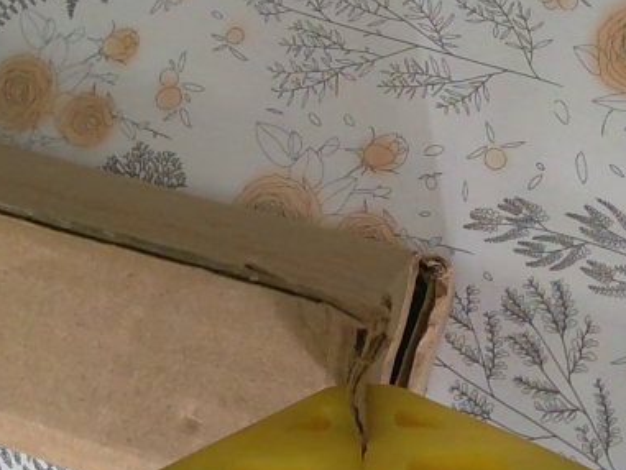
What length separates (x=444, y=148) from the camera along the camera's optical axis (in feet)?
0.880

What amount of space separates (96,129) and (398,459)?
0.271 m

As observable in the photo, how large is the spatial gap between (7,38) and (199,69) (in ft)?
0.351

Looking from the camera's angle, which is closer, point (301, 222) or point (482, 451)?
point (482, 451)

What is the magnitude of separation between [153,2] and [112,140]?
0.070m

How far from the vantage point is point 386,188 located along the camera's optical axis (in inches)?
10.73

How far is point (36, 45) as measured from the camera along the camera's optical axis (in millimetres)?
320

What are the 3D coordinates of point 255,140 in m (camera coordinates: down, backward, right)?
(-0.043, -0.288, -0.026)

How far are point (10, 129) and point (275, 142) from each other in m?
0.136

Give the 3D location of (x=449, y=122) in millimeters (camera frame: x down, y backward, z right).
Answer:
(-48, -269, 58)

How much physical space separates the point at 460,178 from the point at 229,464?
0.210m

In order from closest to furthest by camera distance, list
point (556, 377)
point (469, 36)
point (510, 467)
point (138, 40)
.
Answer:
point (510, 467) < point (556, 377) < point (469, 36) < point (138, 40)

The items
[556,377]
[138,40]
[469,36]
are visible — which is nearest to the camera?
[556,377]

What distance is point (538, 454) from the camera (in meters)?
0.071

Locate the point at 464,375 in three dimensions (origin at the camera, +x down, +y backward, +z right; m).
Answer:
(0.056, -0.258, 0.061)

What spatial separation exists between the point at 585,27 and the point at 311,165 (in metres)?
0.132

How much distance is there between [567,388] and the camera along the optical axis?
0.249 m

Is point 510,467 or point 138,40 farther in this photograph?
point 138,40

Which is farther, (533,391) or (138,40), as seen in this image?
(138,40)

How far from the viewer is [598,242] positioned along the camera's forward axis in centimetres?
25.0

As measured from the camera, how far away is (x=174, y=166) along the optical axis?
0.296 metres

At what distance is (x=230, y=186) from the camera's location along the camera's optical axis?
0.289 meters

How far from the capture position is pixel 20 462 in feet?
0.982
